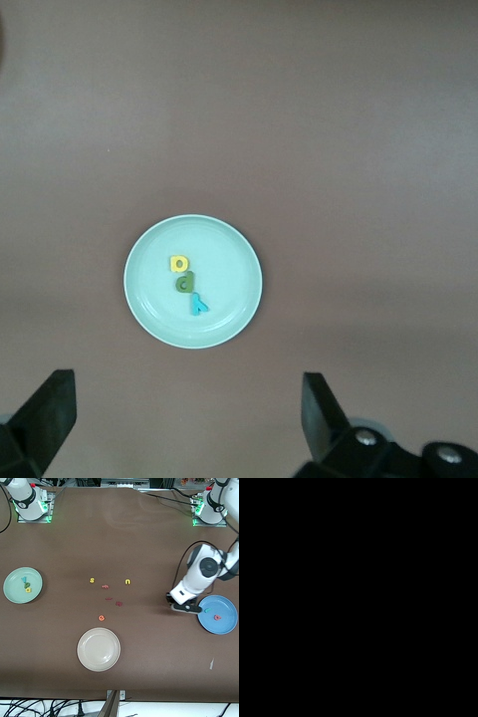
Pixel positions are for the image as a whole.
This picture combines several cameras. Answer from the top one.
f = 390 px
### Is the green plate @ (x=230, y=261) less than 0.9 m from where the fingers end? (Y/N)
Y.

